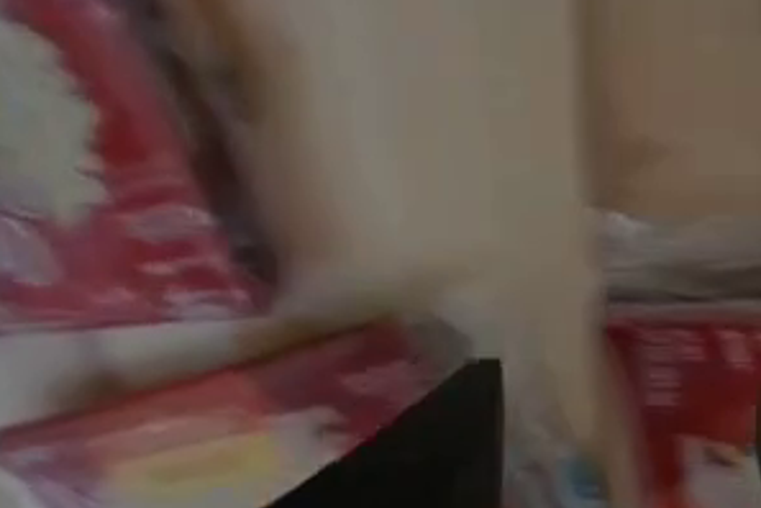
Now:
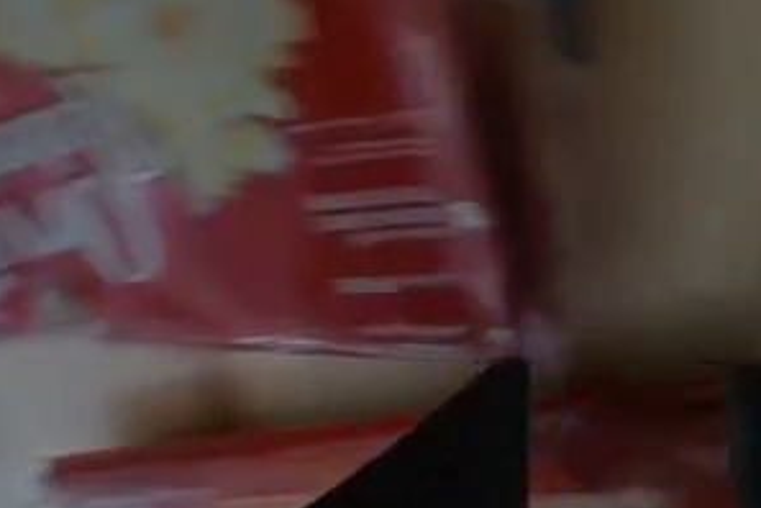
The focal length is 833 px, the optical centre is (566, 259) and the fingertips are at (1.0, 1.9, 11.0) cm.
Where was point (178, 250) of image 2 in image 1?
[59, 260]
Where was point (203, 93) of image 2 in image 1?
[56, 160]
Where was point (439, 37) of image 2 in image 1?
[172, 116]
